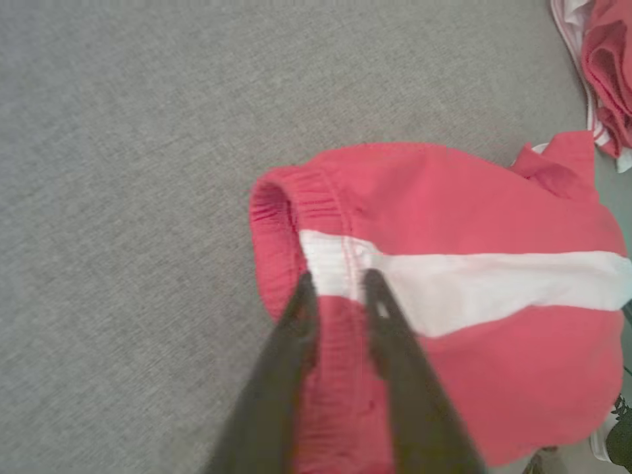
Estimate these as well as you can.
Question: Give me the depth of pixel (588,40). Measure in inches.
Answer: approx. 8.7 inches

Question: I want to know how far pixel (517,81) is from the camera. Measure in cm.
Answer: approx. 21.4 centimetres

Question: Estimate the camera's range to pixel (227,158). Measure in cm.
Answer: approx. 13.9 centimetres

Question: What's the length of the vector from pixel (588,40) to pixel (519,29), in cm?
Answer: approx. 5.6 centimetres

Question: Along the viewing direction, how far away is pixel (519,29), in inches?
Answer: approx. 8.7 inches

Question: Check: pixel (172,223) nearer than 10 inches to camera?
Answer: yes

